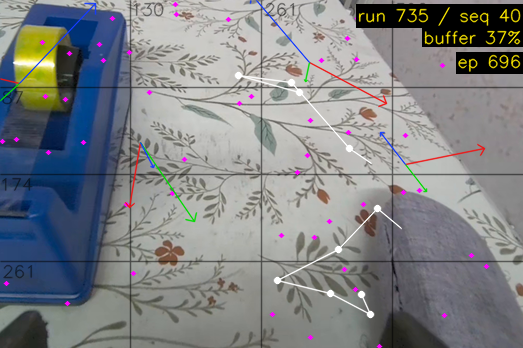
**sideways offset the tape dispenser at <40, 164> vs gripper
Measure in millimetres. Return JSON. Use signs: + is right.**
{"right_mm": -81}

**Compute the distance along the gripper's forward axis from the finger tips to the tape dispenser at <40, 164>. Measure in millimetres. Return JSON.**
{"value_mm": 73}

